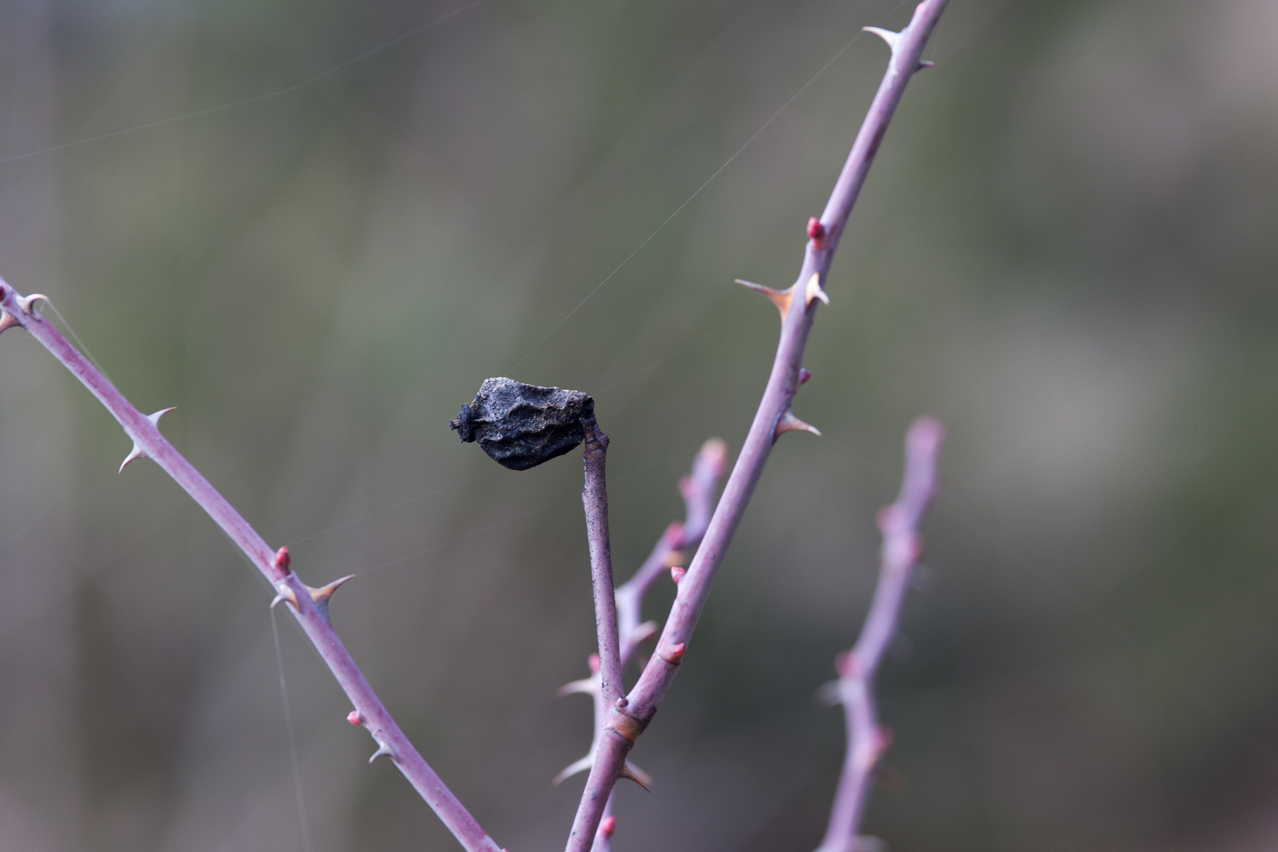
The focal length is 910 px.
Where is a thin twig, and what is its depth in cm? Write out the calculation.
Location: (602, 561)
Edge pixels: (592, 418), (612, 701)
Apparent size = sqrt((612 - 592)^2 + (701 - 418)^2) = 284 px
Real size ≈ 2.8 cm
Distance = focal length * real size / apparent size = 910 * 2.8 / 284 = 9.0 cm
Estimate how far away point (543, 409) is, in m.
0.091
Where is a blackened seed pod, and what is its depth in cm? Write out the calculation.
Location: (525, 422)
Edge pixels: (449, 423), (593, 419)
Apparent size = sqrt((593 - 449)^2 + (423 - 419)^2) = 144 px
Real size ≈ 1.5 cm
Distance = focal length * real size / apparent size = 910 * 1.5 / 144 = 9.5 cm
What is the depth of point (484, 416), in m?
0.093
